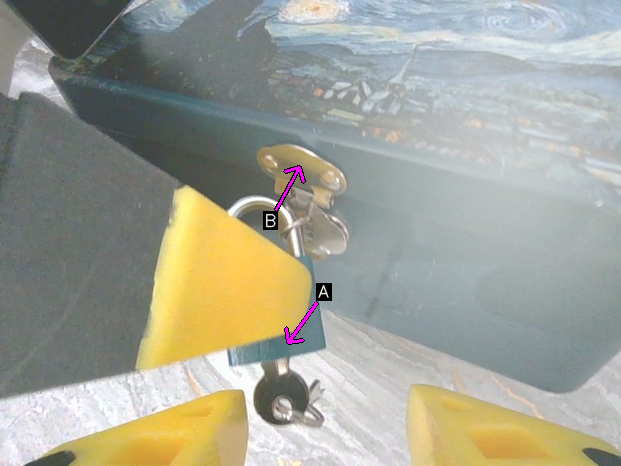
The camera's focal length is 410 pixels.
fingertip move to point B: Left by 7 millimetres, up by 47 millimetres and forward by 35 millimetres
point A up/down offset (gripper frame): Up by 9 millimetres
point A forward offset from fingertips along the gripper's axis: 13 millimetres
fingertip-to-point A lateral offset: Left by 9 millimetres
